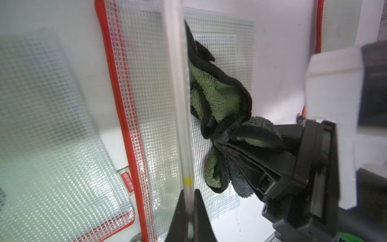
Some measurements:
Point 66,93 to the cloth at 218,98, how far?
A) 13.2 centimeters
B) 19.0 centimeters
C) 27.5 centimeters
A
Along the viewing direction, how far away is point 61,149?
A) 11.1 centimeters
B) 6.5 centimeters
A
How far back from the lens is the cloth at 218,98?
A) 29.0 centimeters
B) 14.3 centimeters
B
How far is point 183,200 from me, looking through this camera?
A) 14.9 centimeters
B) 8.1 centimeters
B
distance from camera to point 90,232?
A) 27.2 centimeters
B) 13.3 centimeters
B
